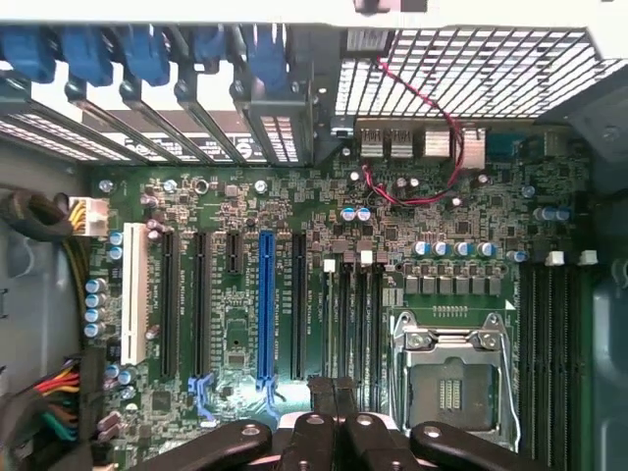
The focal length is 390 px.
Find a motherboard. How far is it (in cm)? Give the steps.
Location: (249, 284)
Edges: (89, 312), (520, 290)
Size in pixels = sqrt((520 - 89)^2 + (312 - 290)^2) = 432 px
Real size ≈ 27.2 cm
Depth = focal length * real size / size in pixels = 390 * 27.2 / 432 = 24.6 cm
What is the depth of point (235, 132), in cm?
17.8
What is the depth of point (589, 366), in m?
0.243
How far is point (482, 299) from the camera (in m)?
0.245
